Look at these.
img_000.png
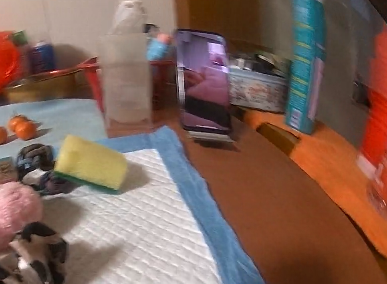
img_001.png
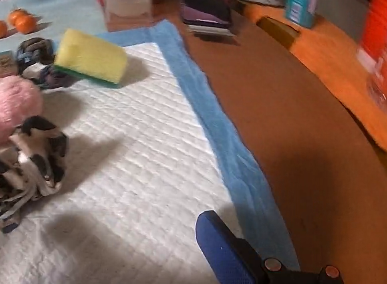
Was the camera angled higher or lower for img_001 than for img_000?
Lower.
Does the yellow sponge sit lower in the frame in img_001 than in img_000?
No.
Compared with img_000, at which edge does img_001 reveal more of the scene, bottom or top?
Bottom.
